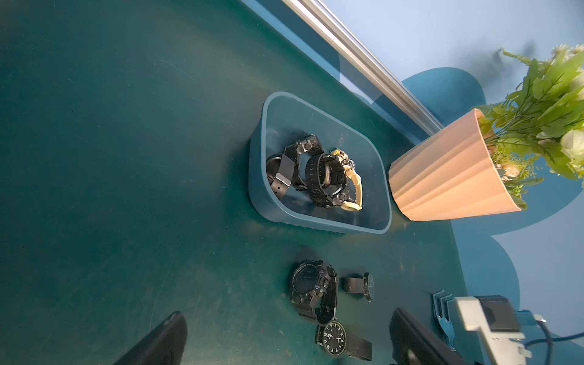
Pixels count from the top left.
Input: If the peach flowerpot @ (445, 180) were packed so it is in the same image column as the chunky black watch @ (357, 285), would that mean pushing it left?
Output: yes
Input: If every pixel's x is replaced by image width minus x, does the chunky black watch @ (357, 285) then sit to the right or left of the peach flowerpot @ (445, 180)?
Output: right
